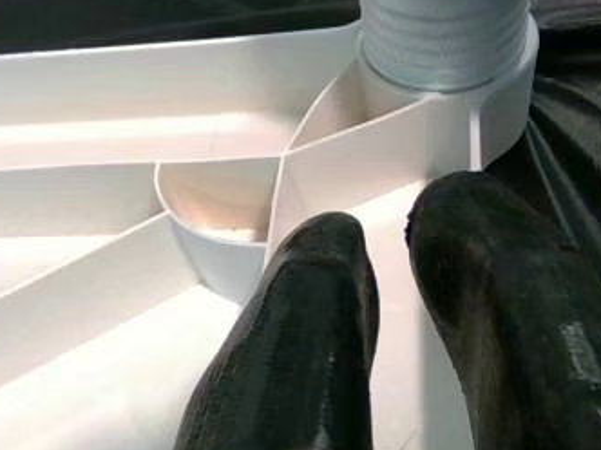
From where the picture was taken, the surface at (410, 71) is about two hundred millimetres away.
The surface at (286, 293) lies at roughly seventy-five millimetres from the camera.
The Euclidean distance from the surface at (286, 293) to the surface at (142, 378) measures one hundred twenty-three millimetres.
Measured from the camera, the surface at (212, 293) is two hundred two millimetres away.
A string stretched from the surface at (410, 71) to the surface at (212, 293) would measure eighty-two millimetres.
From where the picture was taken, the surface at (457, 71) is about one hundred ninety-five millimetres away.
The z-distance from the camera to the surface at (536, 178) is two hundred ten millimetres.
